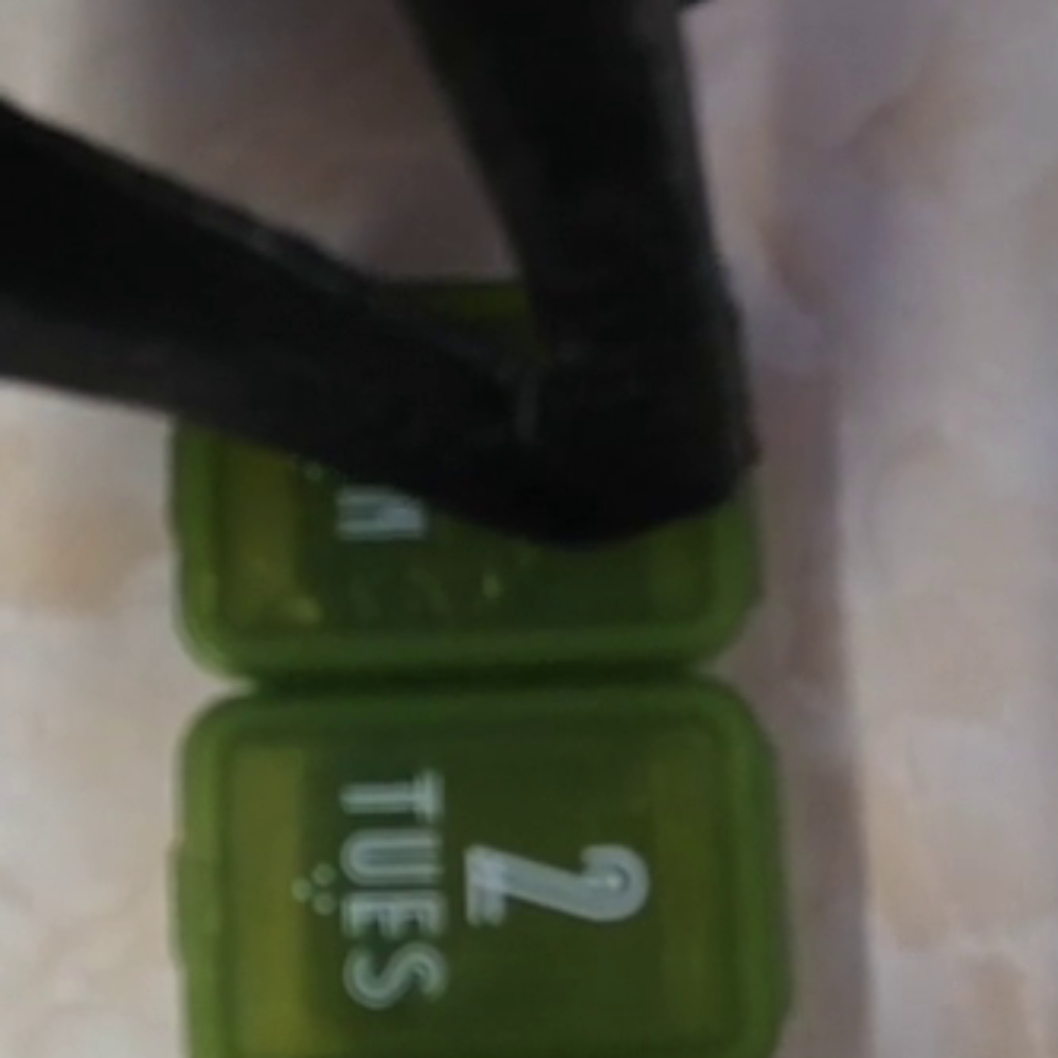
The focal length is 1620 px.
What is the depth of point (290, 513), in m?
0.112
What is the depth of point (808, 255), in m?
0.144
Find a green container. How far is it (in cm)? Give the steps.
Pixel: (449, 894)
Opposite edges: (181, 907), (781, 883)
Apparent size = sqrt((781 - 181)^2 + (907 - 883)^2) = 600 px
Physical size: about 4.0 cm
Depth = focal length * physical size / apparent size = 1620 * 4.0 / 600 = 10.8 cm
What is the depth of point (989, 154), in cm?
14.7
